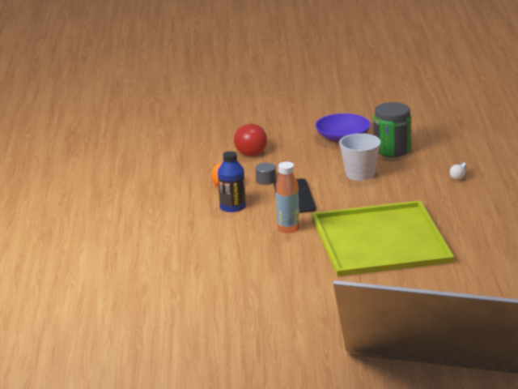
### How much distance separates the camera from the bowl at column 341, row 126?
The camera is 11.5 ft from the bowl at column 341, row 126.

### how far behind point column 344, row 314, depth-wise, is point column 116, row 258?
About 1.5 ft further away.

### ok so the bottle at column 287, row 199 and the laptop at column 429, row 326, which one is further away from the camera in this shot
The bottle is further away.

